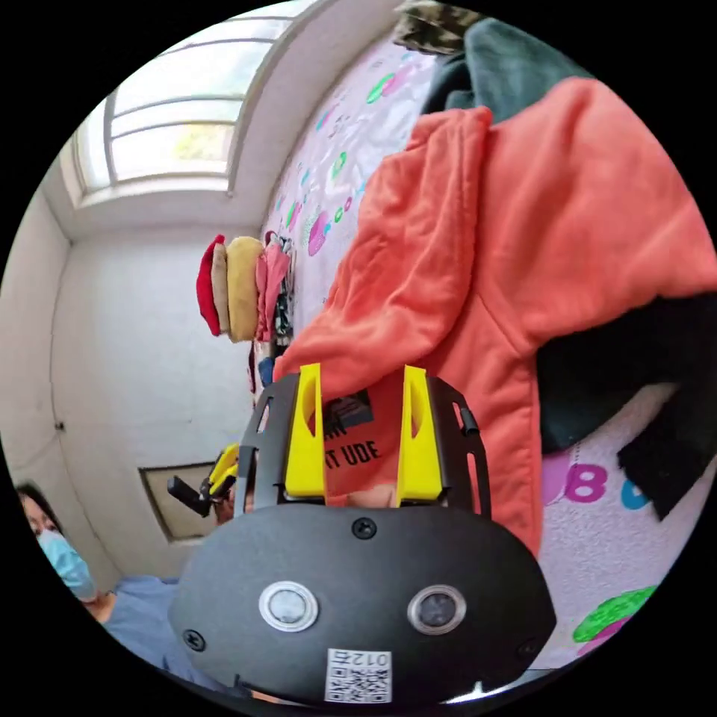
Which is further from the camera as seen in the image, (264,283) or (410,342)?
(264,283)

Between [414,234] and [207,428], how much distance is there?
8.612 ft

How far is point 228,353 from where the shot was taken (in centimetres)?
215.2

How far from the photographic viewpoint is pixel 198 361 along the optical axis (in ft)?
6.43

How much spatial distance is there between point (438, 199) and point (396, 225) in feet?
0.23

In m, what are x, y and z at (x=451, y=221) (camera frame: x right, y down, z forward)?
(0.095, -0.146, 0.172)

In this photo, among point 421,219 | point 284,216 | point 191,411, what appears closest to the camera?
point 421,219

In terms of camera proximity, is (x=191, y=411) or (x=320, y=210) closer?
(x=320, y=210)

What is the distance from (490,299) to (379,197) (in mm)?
231

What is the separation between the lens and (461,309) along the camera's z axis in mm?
206

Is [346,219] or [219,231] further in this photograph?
[219,231]

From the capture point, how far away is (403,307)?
9.93 inches

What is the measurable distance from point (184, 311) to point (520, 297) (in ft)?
9.24

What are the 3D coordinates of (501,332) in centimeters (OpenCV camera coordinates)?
(13.0, -2.9, 16.3)

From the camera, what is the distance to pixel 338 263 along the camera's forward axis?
1.655ft

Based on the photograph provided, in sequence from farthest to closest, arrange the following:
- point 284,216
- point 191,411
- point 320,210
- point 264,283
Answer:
point 191,411 > point 284,216 > point 264,283 > point 320,210

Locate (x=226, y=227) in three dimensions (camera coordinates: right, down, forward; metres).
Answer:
(-1.749, -1.834, 2.111)

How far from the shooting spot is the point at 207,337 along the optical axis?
2.02 meters

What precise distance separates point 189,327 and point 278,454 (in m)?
2.69

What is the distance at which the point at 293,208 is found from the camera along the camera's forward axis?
0.94m

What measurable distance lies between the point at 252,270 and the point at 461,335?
2.850 ft

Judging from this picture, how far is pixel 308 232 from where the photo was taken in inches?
28.03

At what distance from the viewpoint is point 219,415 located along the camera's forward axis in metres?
2.05
